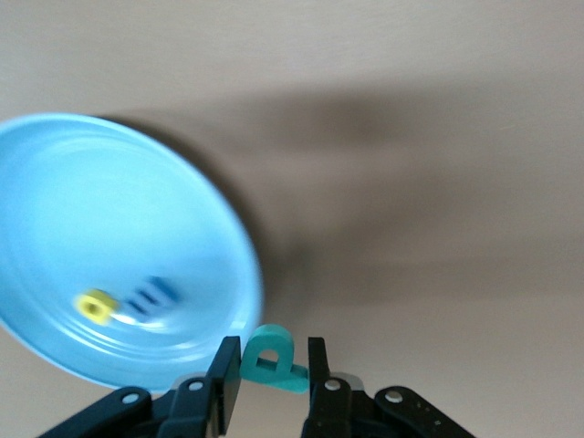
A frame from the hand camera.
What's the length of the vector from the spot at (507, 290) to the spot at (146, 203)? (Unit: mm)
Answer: 227 millimeters
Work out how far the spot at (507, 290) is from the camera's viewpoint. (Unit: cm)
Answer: 21.4 centimeters
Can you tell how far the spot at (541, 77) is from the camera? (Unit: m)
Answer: 0.167 meters
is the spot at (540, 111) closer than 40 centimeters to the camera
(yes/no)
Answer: yes
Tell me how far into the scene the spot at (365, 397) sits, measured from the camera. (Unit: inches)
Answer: 4.6 inches
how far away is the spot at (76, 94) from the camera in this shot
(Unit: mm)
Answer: 199 millimeters
